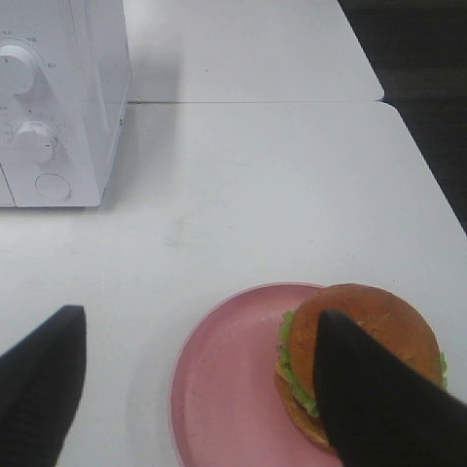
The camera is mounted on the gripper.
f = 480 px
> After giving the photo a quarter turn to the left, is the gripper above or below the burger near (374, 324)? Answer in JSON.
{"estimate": "below"}
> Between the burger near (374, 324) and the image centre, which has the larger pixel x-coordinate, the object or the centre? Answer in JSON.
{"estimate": "the object"}
